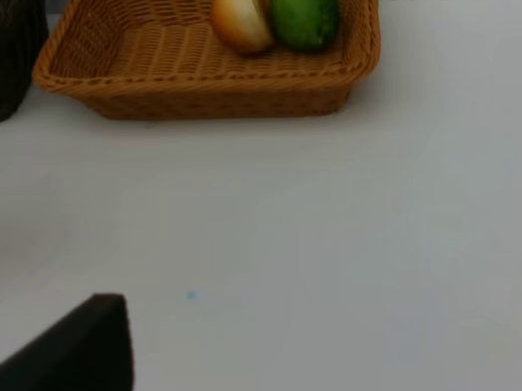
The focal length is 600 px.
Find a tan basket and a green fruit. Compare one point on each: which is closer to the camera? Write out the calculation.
Tan basket: pixel (134, 51), depth ≈ 58.2 cm
Green fruit: pixel (304, 7), depth ≈ 52.2 cm
Comparison: 52.2 < 58.2
Answer: green fruit
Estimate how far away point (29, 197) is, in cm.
47.4
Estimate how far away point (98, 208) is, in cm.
46.0
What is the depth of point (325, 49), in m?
0.553
